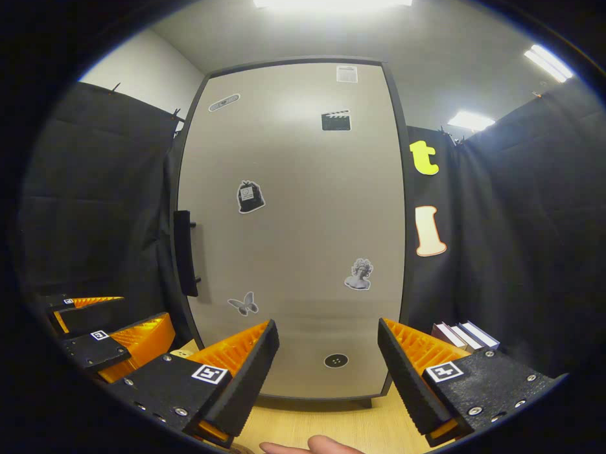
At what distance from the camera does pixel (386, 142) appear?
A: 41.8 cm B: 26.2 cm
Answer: B
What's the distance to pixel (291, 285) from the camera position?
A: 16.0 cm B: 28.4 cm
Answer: B
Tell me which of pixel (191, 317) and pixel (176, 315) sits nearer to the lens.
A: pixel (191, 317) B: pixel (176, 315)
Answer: A
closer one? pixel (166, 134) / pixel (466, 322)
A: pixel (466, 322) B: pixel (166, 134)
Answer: A
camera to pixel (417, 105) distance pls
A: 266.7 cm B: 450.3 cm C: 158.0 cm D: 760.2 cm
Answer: C
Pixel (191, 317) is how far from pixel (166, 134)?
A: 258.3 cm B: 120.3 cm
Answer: B
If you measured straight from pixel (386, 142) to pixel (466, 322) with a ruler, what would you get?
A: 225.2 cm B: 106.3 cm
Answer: B
